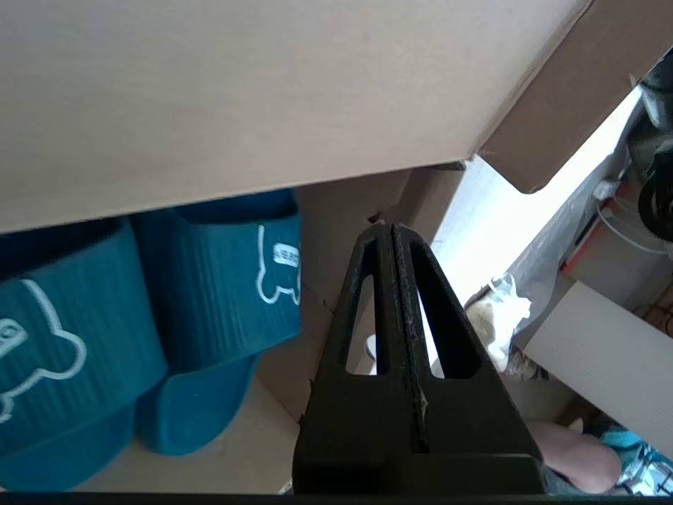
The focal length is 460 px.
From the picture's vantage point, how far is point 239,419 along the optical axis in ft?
1.18

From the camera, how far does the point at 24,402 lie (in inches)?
6.98

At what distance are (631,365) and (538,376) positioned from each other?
254 millimetres

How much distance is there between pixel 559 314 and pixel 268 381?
1.06 m

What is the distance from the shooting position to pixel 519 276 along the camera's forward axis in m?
1.07

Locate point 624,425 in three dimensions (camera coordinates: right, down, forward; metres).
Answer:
(0.721, 0.433, 1.102)

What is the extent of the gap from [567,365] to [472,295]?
0.47 metres

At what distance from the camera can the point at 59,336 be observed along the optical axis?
17.6 cm

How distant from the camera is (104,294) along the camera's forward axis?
186 mm

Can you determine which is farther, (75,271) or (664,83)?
(664,83)

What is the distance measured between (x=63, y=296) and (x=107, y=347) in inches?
1.25

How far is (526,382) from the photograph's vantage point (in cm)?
132.5

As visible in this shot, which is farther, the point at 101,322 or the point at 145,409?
the point at 145,409

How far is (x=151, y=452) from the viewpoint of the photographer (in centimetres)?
31.8

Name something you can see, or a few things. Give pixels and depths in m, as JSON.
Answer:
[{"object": "slippers", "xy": [7, 351], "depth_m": 0.167}]

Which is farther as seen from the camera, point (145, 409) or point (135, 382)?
point (145, 409)

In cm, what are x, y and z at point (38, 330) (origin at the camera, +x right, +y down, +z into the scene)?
(-11.1, 2.9, 17.1)

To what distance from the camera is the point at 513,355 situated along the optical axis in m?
1.25
